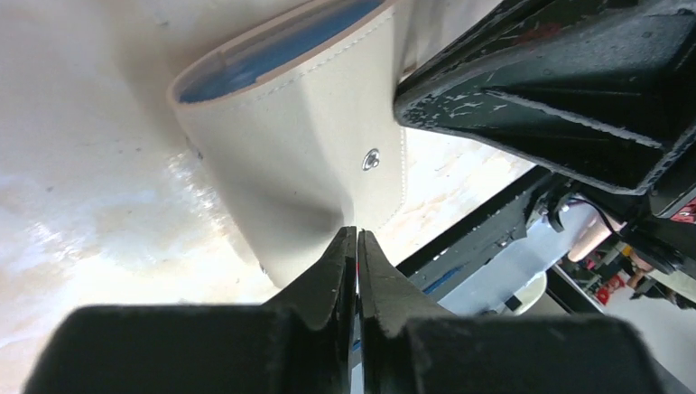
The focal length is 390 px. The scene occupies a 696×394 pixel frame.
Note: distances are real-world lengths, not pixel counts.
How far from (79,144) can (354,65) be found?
7.4 cm

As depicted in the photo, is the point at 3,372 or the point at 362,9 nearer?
the point at 362,9

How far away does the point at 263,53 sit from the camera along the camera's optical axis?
104mm

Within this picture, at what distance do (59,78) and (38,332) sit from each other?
93mm

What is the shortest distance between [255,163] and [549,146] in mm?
92

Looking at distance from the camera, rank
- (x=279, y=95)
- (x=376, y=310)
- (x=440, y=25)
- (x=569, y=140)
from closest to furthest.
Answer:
(x=376, y=310) → (x=279, y=95) → (x=569, y=140) → (x=440, y=25)

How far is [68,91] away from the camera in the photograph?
0.087 meters

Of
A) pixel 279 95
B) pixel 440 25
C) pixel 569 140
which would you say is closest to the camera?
pixel 279 95

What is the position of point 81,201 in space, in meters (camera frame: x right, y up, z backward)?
(-0.073, -0.001, -0.108)

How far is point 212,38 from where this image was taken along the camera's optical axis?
98mm

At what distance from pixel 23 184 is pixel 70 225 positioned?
0.73 inches

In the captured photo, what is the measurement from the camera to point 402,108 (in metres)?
0.133

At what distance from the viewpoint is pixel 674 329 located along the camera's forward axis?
3688mm

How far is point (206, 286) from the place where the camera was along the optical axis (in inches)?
6.66

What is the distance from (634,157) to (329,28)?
96 millimetres

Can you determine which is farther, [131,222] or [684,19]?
[131,222]

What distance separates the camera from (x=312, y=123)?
0.112 meters

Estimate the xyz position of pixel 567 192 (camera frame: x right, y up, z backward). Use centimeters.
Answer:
(23.9, 0.4, -41.7)

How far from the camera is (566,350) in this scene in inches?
1.21

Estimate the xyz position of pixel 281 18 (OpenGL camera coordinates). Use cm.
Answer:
(-1.8, 4.8, -10.4)

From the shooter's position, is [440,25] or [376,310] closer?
[376,310]

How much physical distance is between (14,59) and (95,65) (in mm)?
14

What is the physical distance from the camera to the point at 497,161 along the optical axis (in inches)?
10.84
